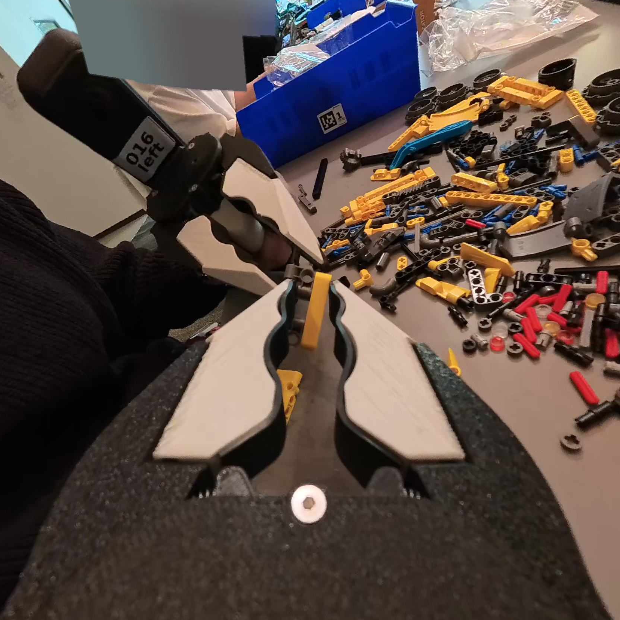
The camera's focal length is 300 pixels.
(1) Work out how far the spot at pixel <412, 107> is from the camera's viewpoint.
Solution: approximately 16.3 in
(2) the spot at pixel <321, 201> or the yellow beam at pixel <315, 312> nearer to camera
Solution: the yellow beam at pixel <315, 312>
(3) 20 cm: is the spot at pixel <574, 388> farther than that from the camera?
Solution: nope
